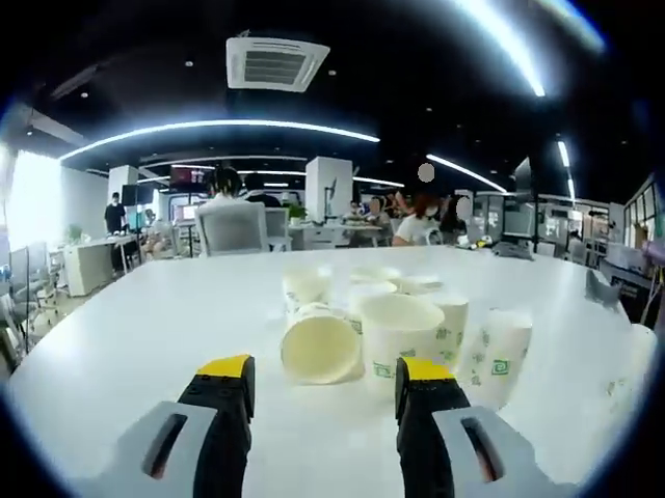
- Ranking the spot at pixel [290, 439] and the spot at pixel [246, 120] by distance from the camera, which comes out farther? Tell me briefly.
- the spot at pixel [246, 120]
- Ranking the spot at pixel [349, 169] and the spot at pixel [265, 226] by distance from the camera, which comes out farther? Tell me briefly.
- the spot at pixel [349, 169]
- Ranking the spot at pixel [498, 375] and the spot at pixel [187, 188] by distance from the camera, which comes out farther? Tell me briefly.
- the spot at pixel [187, 188]
